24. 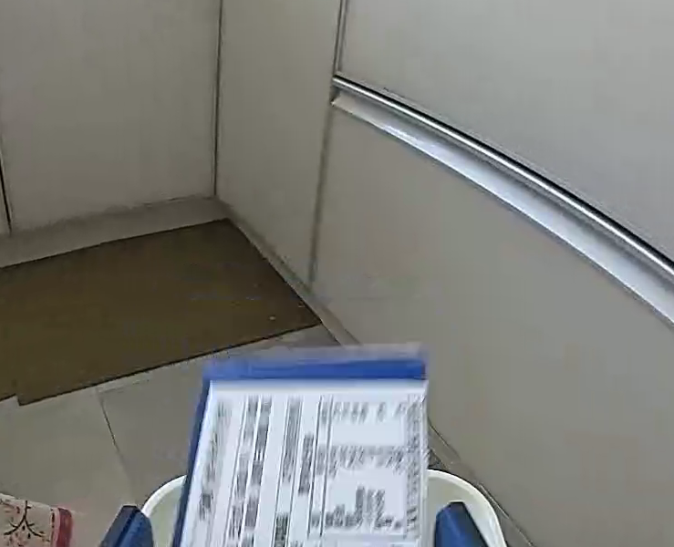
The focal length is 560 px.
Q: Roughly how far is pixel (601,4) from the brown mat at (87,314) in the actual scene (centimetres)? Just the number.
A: 82.5
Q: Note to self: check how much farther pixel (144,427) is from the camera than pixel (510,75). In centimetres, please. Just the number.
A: 23.8
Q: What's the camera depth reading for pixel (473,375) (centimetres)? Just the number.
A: 53.9
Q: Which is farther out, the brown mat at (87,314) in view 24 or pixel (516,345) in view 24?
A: brown mat at (87,314) in view 24
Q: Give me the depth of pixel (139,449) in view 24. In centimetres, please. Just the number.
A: 63.9
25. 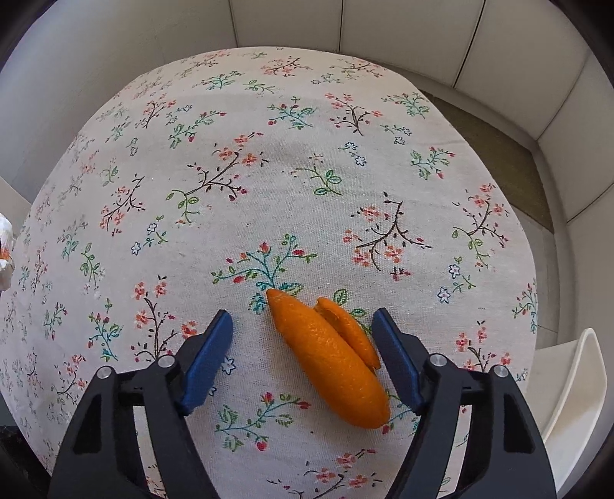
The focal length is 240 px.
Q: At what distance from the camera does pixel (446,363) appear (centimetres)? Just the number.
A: 6.7
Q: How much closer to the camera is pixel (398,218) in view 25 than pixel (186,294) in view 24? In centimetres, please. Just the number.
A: 79.0
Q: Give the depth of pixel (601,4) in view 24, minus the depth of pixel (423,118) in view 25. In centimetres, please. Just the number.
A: 16.6
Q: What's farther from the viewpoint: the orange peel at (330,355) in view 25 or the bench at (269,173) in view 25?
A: bench
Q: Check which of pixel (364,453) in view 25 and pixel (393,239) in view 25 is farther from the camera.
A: pixel (393,239) in view 25
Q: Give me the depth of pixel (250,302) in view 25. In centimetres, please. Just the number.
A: 12.0
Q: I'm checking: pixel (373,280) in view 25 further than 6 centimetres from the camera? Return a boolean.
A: true
